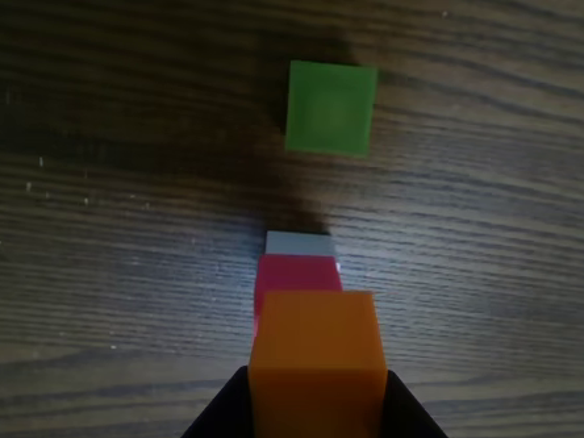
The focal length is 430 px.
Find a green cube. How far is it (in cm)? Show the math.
Position in the image: (330, 108)
Opposite edges: (325, 152), (334, 64)
Size in the image = sqrt((334 - 325)^2 + (152 - 64)^2) = 88 px
True size: about 2.6 cm
Depth = focal length * true size / size in the image = 430 * 2.6 / 88 = 12.7 cm
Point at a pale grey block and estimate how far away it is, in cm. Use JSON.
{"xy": [299, 243], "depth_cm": 16.2}
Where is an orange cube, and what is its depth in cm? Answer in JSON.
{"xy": [318, 368], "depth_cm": 8.4}
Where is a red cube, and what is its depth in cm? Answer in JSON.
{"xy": [297, 279], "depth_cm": 13.2}
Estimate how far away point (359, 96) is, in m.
0.128
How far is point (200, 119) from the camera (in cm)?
15.1
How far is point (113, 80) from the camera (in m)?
0.145
